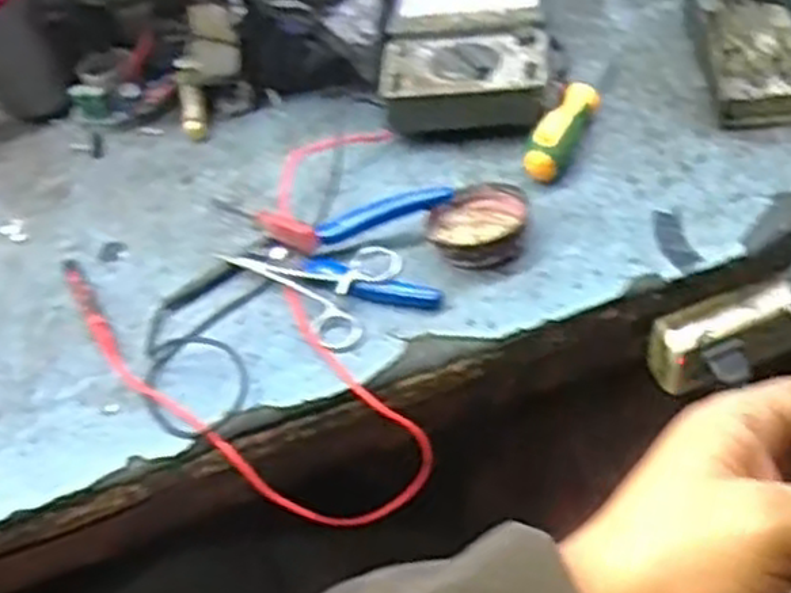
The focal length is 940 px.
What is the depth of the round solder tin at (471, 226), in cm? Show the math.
Endpoints: (426, 226), (527, 226)
Actual size ≈ 6.1 cm
Size in the image = 527 − 426 = 101 px
Distance = focal length × actual size / size in the image = 940 × 6.1 / 101 = 56.8 cm
